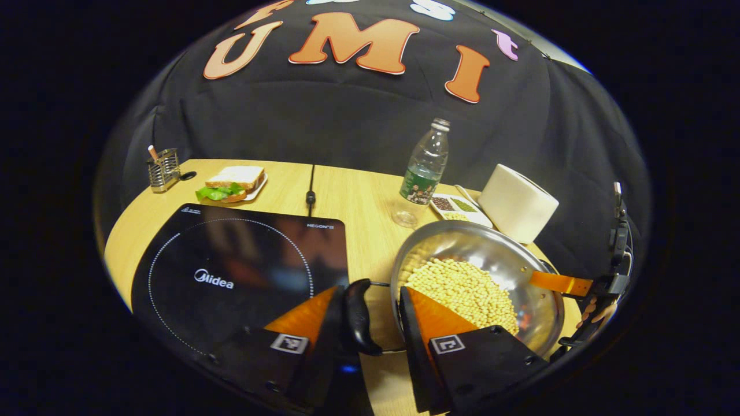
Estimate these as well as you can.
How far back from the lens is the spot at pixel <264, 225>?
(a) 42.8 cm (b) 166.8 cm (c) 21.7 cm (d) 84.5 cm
c
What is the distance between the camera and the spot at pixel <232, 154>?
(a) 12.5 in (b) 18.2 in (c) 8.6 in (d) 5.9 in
b
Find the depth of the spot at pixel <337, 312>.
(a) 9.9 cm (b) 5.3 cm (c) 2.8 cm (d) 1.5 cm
a
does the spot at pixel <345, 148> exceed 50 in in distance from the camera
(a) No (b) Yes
a
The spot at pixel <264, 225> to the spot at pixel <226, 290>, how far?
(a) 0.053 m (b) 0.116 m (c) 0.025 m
b
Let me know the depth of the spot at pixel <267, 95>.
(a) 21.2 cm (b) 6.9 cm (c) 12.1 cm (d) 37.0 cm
d
